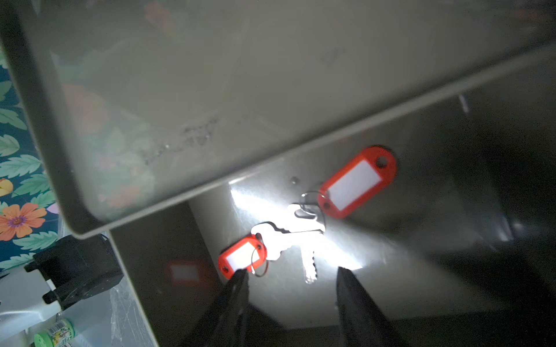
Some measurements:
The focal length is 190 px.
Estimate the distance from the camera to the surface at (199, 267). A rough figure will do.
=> 6 in
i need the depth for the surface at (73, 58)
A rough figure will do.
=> 4 in
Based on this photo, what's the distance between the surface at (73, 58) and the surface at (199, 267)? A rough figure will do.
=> 5 in
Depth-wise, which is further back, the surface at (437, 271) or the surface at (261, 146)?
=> The surface at (437, 271)
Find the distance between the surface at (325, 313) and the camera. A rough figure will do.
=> 5 in
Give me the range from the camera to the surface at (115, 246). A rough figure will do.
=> 4 in
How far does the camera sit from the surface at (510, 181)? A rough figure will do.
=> 3 in
